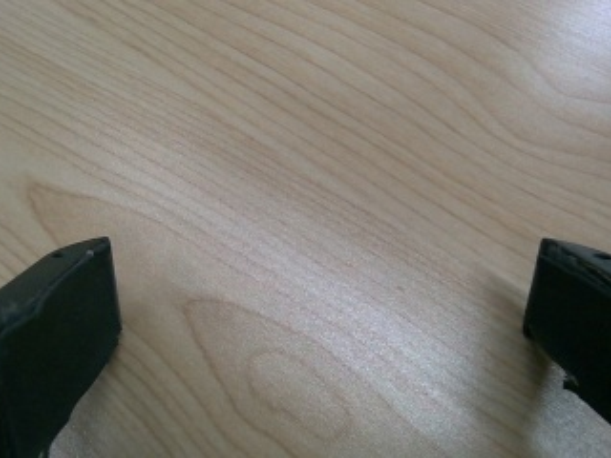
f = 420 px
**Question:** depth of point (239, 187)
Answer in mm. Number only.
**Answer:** 112

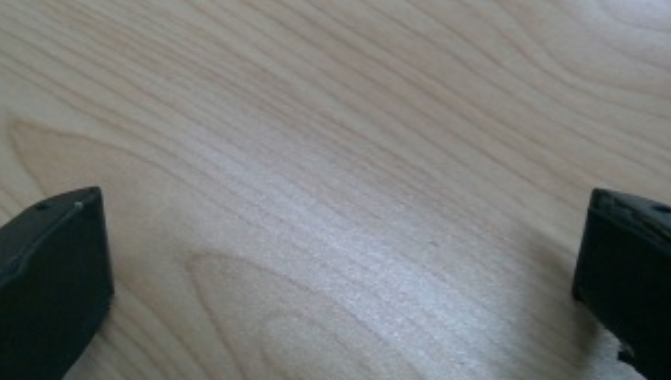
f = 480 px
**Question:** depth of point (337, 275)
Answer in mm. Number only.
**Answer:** 99

